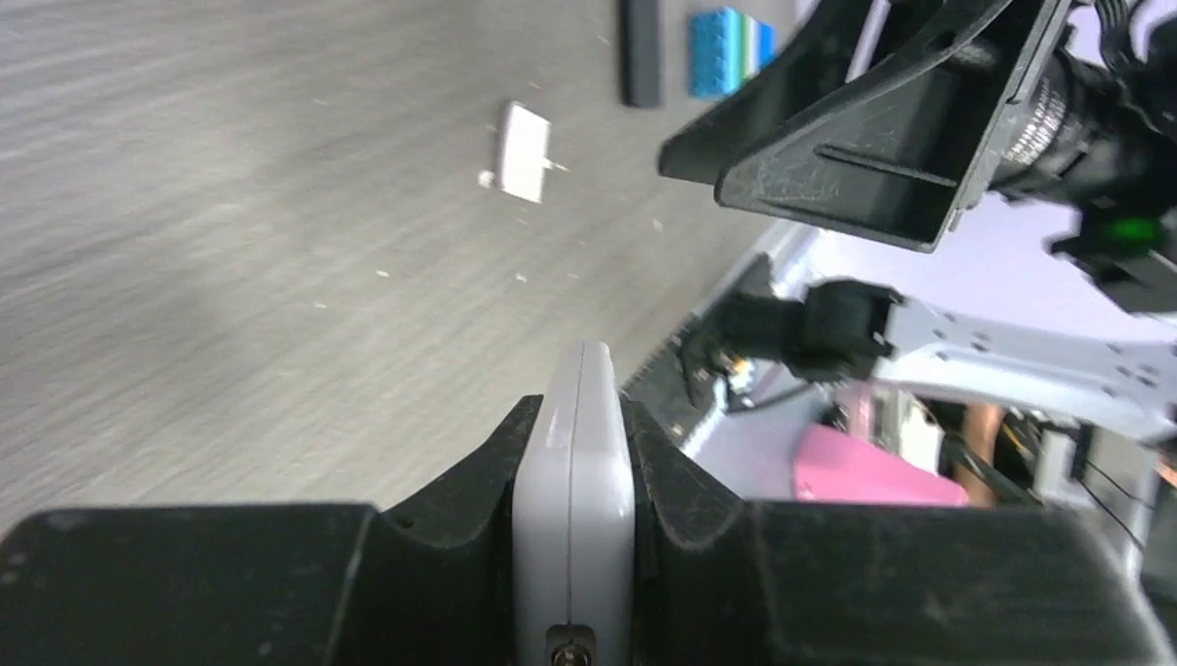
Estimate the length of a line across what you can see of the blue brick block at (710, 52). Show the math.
Physical span ≈ 3.9 cm
Endpoints: (691, 52), (740, 52)
Span in pixels = 740 − 691 = 49 px
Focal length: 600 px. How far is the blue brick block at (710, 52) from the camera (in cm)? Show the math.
Depth = focal length × physical span ÷ span in pixels = 600 × 3.9 ÷ 49 = 47.8 cm
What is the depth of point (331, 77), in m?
0.25
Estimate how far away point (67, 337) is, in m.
0.19
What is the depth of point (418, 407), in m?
0.31
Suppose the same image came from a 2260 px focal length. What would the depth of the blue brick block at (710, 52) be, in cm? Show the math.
Depth = focal length × physical span ÷ span in pixels = 2260 × 3.9 ÷ 49 = 179.9 cm
